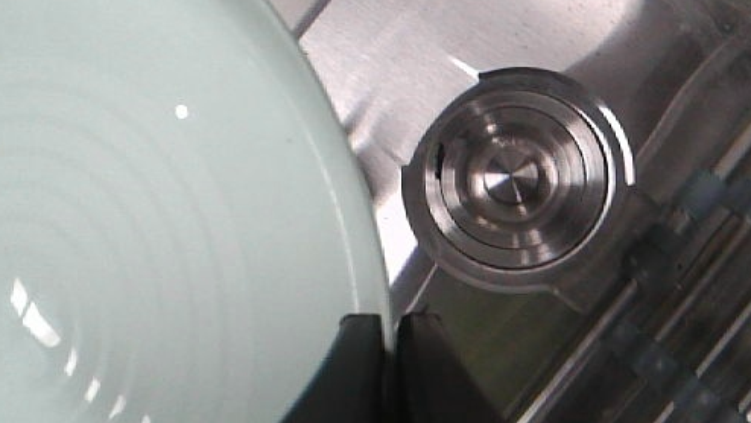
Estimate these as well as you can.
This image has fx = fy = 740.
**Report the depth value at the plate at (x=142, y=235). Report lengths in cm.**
14.9 cm

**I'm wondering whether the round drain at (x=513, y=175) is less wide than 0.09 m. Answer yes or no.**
No

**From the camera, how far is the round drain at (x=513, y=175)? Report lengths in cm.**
45.3 cm

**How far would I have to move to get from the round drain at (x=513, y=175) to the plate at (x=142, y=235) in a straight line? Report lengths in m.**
0.328 m

